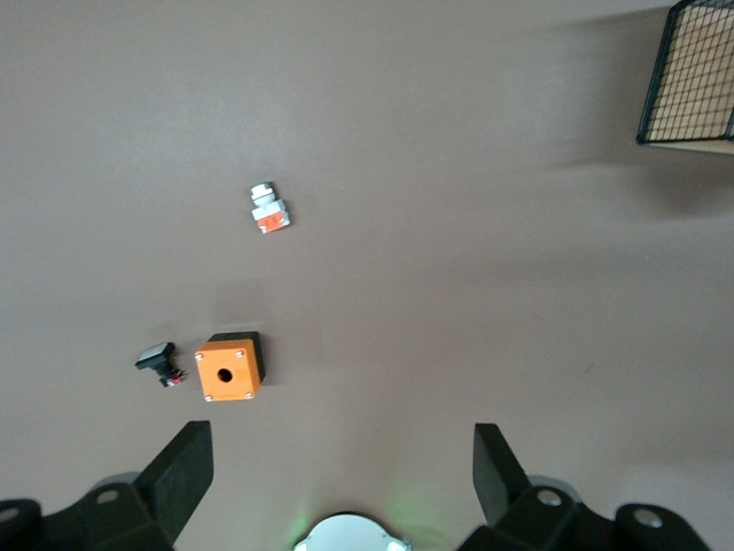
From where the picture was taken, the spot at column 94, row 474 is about 74.5 centimetres away.
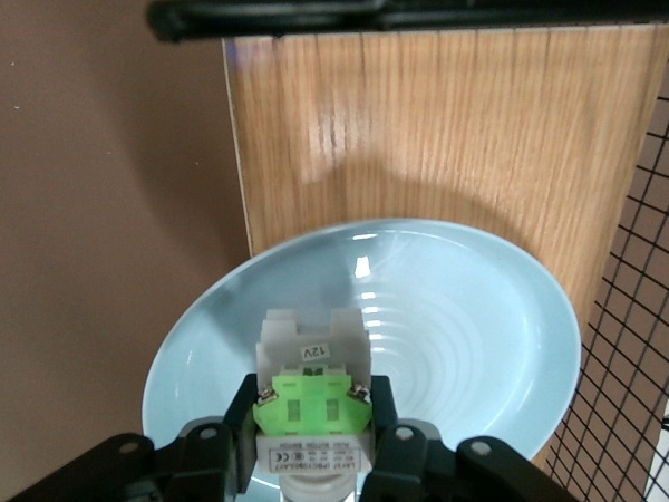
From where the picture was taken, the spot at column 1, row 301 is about 32.8 centimetres away.
